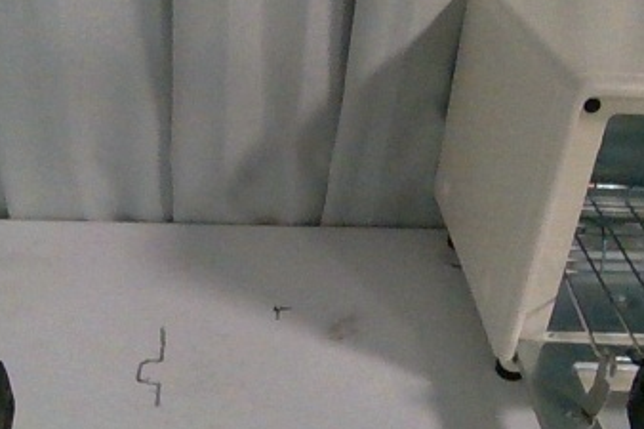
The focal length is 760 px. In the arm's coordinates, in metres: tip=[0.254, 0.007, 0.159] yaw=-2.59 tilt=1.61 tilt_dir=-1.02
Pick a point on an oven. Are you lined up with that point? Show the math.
Oven: pixel (542, 140)
Spot straight below the gripper: below the image
Gap right in the image ≈ 0.152 m
Gap up in the image ≈ 0.280 m
Image right, in the arm's axes = (cos(yaw), sin(yaw)) = (cos(-2.59), sin(-2.59)) = (-0.852, -0.524)
Image up, in the arm's axes = (-sin(yaw), cos(yaw)) = (0.524, -0.852)
Move = gap right · image right + gap up · image up = 0.152 · (-0.852, -0.524) + 0.280 · (0.524, -0.852) = (0.017, -0.318) m
Goal = tip + move = (0.254, 0.007) + (0.017, -0.318) = (0.271, -0.311) m
Length of the move = √(0.017² + (-0.318)²) = 0.318 m
Lined up (within 0.02 m)? 0.318 ≥ 0.02, so no
